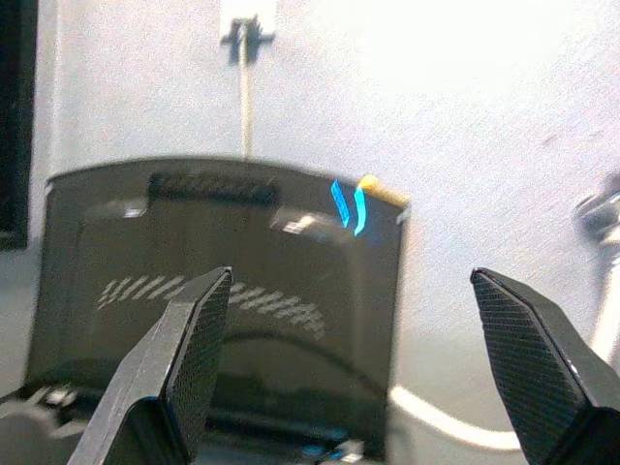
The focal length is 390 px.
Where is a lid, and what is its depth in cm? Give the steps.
Position in the image: (291, 262)
Edge pixels: (41, 277), (394, 318)
Size in the image = sqrt((394 - 41)^2 + (318 - 277)^2) = 355 px
True size ≈ 40.0 cm
Distance from the camera = focal length * true size / size in the image = 390 * 40.0 / 355 = 43.9 cm
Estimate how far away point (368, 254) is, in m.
0.40
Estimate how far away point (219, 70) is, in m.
0.58
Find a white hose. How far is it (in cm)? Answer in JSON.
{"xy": [437, 427], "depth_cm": 36.9}
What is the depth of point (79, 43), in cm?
60.6
